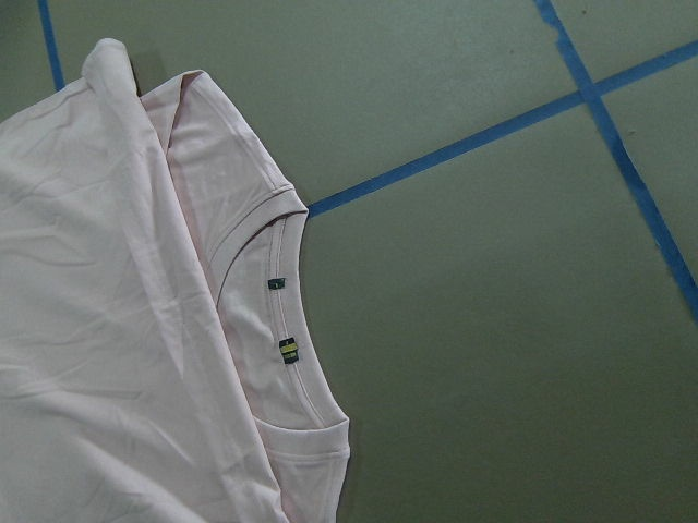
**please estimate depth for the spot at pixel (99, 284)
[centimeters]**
Roughly 41.2 centimeters.

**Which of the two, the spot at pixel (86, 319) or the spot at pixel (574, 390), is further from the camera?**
The spot at pixel (86, 319) is the more distant one.

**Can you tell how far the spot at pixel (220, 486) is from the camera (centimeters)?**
About 35.8 centimeters from the camera.

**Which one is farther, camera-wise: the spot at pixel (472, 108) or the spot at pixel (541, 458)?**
The farther one is the spot at pixel (472, 108).

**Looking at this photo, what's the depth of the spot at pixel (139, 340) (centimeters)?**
Looks like 39.5 centimeters.

